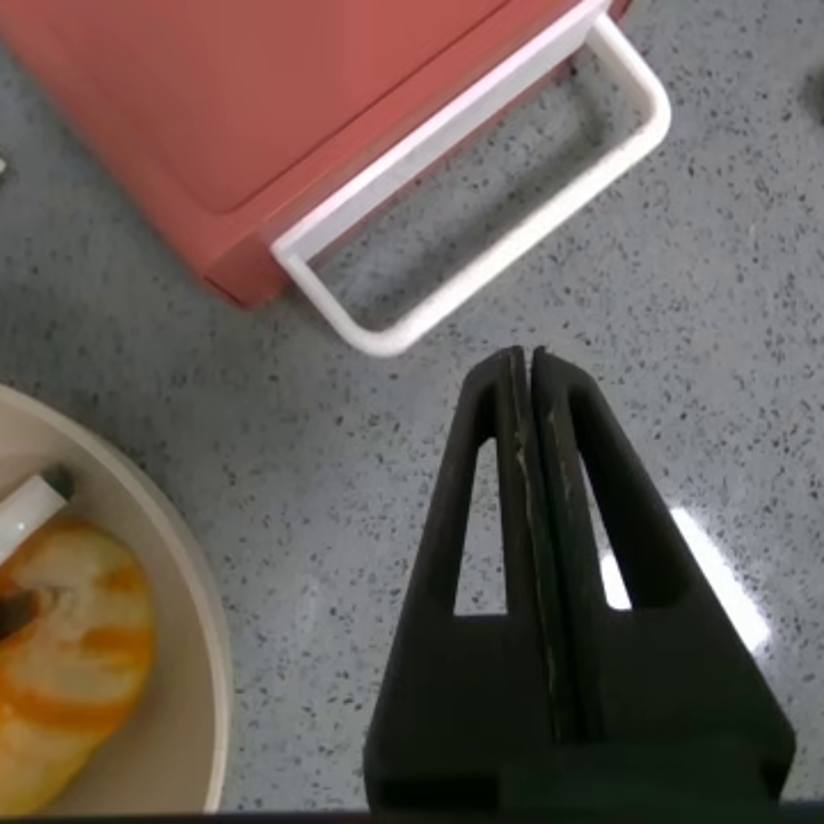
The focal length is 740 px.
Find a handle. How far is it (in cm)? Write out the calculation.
Pixel: (319, 239)
Edge pixels: (322, 309), (640, 55)
Size in pixels = sqrt((640 - 322)**2 + (309 - 55)**2) = 407 px
True size ~ 14.7 cm
Depth = focal length * true size / size in pixels = 740 * 14.7 / 407 = 26.7 cm
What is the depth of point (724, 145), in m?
0.315
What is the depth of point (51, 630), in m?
0.251
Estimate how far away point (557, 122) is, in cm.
31.0
